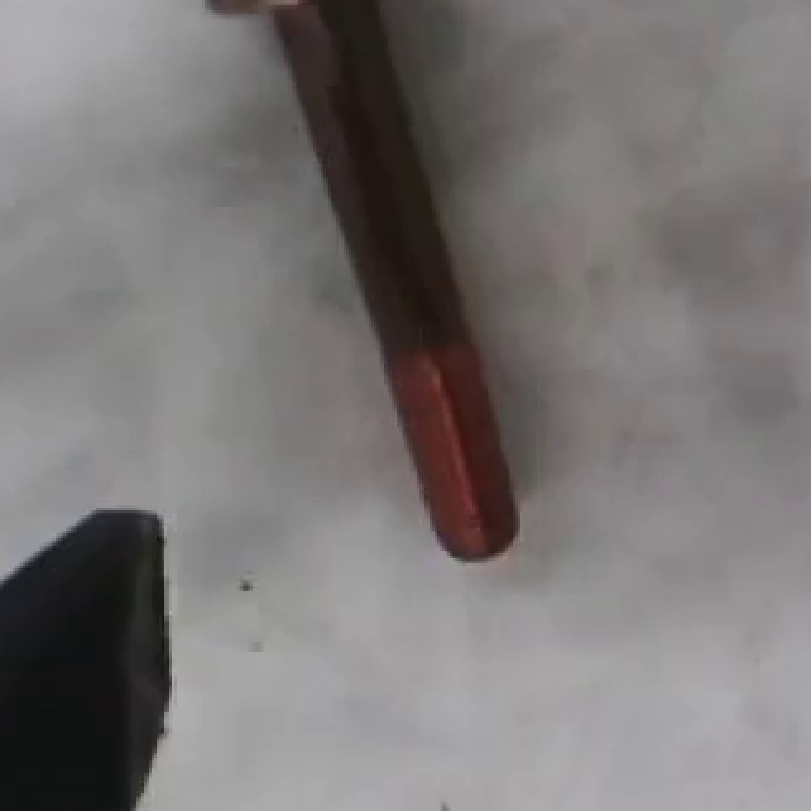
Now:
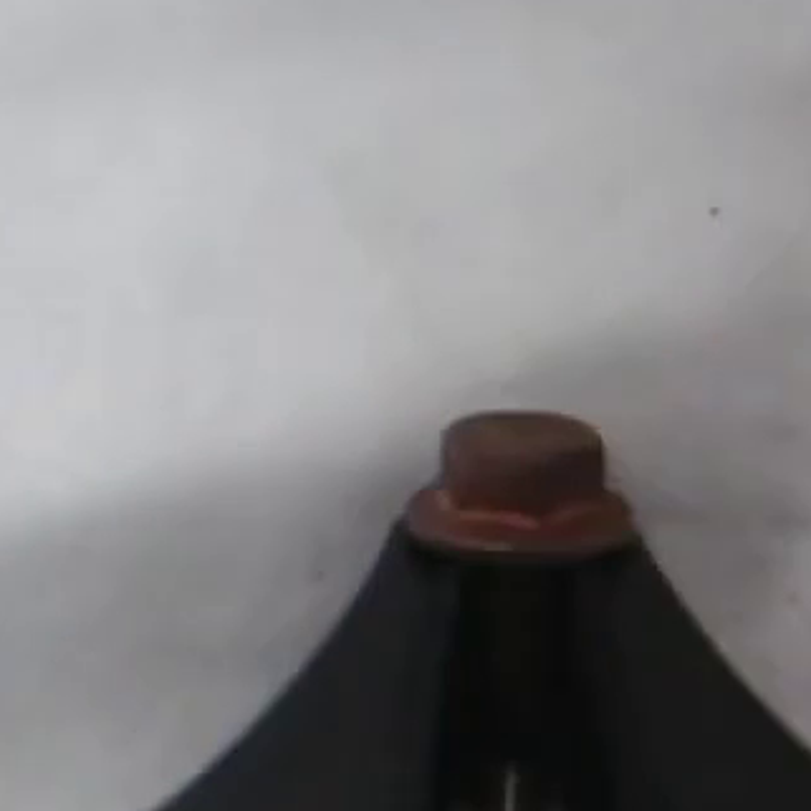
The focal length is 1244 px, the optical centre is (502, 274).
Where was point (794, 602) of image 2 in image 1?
[495, 48]
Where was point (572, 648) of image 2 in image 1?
on the gripper
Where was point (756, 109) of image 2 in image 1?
out of view
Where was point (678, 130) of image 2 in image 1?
out of view
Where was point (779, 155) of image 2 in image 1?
out of view
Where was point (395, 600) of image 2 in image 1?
on the gripper
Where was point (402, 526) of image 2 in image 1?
on the gripper
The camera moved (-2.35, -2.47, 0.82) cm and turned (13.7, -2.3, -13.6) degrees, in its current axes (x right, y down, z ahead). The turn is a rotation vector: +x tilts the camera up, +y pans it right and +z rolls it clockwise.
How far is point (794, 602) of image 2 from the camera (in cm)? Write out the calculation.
Same point in image 1: (495, 48)
Lens distortion: small
Corrected for the turn = (495, 48) rotated by (-13.7, 2.3, 13.6) degrees = (562, 356)
Disparity in y = 356 - 602 = -246 px
Pixels from centre = 356 - 274 = 82 px
Depth = (focal length * move down - pixels from centre * move ahead) / disparity = (1244 * (-2.47) - 82 * 0.82) / (-246) = (-3072.68 - 67.24) / (-246) = -3139.92 / (-246) = 12.8 cm
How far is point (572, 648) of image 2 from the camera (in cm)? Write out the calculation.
Same point in image 1: it moves with the camera, so can't triangulate
Depth ~ 10.3 cm
